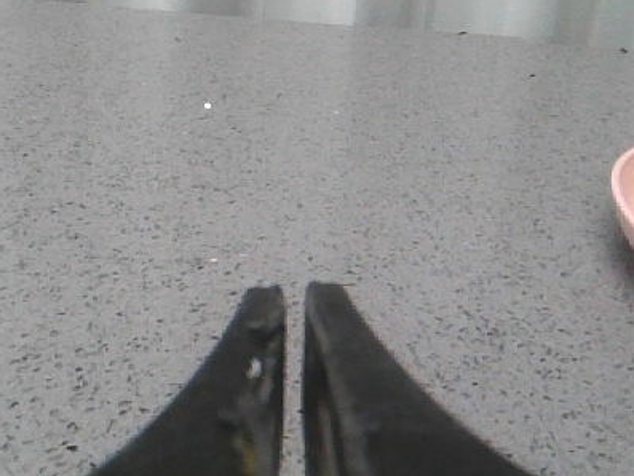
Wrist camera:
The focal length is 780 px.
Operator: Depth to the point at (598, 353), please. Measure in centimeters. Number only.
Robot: 27.4
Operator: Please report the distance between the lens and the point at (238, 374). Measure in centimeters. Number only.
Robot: 8.6
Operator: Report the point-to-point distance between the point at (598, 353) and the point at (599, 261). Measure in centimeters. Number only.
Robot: 6.7
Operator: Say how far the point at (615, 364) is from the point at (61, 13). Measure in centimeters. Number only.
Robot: 49.6
